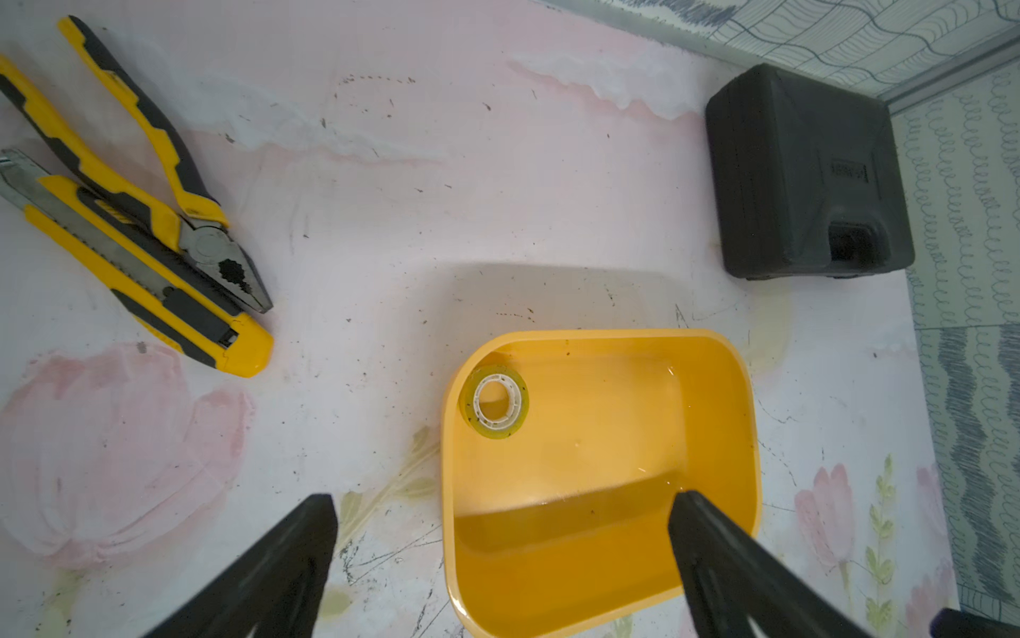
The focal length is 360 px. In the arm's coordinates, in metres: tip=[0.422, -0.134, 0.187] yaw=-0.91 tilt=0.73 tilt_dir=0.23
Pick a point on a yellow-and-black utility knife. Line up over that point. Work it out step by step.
Yellow-and-black utility knife: pixel (168, 260)
Going straight down, the gripper lands at: (419, 432)
Error right in the image ≈ -0.142 m
Error up in the image ≈ 0.094 m
Image right, in the arm's axes = (cos(yaw), sin(yaw)) = (cos(-0.91), sin(-0.91)) = (0.614, -0.790)
Image up, in the arm's axes = (-sin(yaw), cos(yaw)) = (0.790, 0.614)
Move = error right × image right + error up × image up = -0.142 × (0.614, -0.790) + 0.094 × (0.790, 0.614) = (-0.013, 0.170) m
New position = tip + move = (0.422, -0.134) + (-0.013, 0.170) = (0.409, 0.036) m
Distance to move = √((-0.013)² + 0.170²) = 0.170 m
Lined up already (within 0.02 m)? 0.170 ≥ 0.02, so no
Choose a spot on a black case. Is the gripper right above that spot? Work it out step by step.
Black case: pixel (802, 144)
Going straight down, the gripper lands at: (419, 432)
Error right in the image ≈ 0.341 m
Error up in the image ≈ 0.240 m
Image right, in the arm's axes = (cos(yaw), sin(yaw)) = (cos(-0.91), sin(-0.91)) = (0.614, -0.790)
Image up, in the arm's axes = (-sin(yaw), cos(yaw)) = (0.790, 0.614)
Move = error right × image right + error up × image up = 0.341 × (0.614, -0.790) + 0.240 × (0.790, 0.614) = (0.399, -0.122) m
New position = tip + move = (0.422, -0.134) + (0.399, -0.122) = (0.821, -0.256) m
Distance to move = √(0.399² + (-0.122)²) = 0.417 m
Lined up (within 0.02 m)? 0.417 ≥ 0.02, so no
